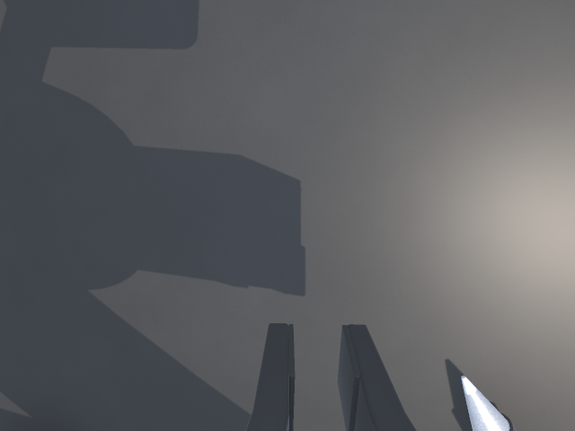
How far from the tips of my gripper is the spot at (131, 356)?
about 11.0 cm

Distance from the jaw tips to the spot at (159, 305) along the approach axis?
about 5.4 cm

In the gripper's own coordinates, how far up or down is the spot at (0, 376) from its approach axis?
down 7.4 cm

